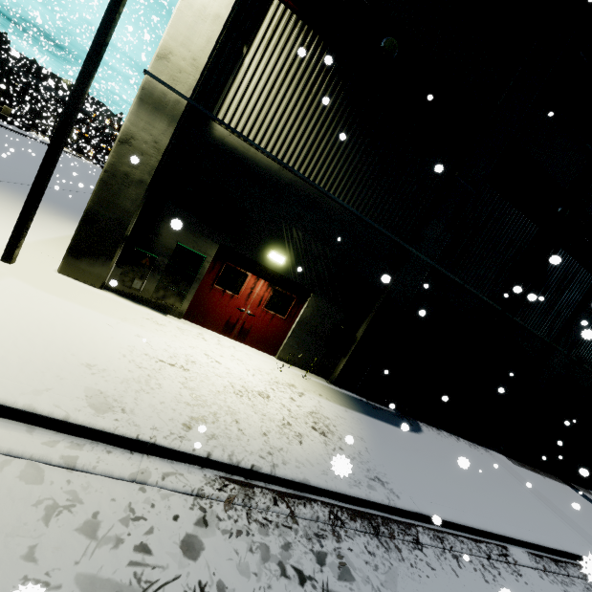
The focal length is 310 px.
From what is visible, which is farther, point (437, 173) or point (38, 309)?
point (437, 173)

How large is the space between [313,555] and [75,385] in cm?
388

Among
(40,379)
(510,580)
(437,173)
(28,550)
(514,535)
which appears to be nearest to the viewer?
(28,550)

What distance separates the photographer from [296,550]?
391 cm

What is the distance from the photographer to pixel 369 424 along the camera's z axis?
844cm

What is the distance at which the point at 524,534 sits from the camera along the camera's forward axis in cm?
703

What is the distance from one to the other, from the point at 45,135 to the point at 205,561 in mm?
75536

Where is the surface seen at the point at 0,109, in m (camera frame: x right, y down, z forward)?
(-37.43, -23.58, 38.38)

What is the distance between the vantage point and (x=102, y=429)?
373 centimetres

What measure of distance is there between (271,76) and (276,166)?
79.6 inches

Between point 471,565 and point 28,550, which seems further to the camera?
point 471,565

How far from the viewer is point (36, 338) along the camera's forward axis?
4653 millimetres

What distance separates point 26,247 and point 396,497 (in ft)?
32.8

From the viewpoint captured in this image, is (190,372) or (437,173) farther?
(437,173)

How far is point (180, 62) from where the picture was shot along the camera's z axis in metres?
6.64

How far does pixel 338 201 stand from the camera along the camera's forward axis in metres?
8.29

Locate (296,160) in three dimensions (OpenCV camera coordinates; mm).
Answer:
(-4, -3533, 7985)

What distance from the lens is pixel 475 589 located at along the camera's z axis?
498cm

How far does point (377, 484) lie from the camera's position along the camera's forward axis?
581 centimetres

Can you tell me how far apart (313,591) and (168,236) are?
7.27m

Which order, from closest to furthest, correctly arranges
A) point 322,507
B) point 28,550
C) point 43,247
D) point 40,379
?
point 28,550 < point 40,379 < point 322,507 < point 43,247

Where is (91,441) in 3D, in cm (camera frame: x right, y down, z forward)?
(-251, 179, 373)

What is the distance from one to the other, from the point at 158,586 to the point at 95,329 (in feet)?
14.2
